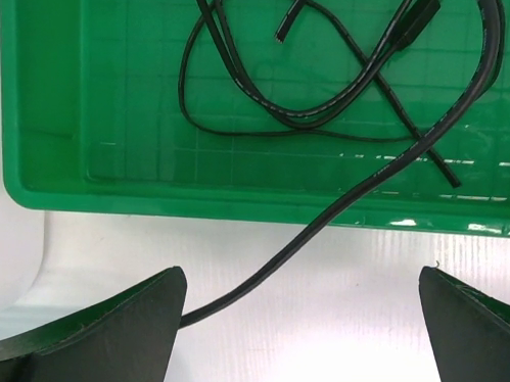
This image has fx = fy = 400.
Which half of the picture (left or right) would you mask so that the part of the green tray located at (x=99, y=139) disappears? left
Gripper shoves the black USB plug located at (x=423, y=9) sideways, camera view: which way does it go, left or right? right
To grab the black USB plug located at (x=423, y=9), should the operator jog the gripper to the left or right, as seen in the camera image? right
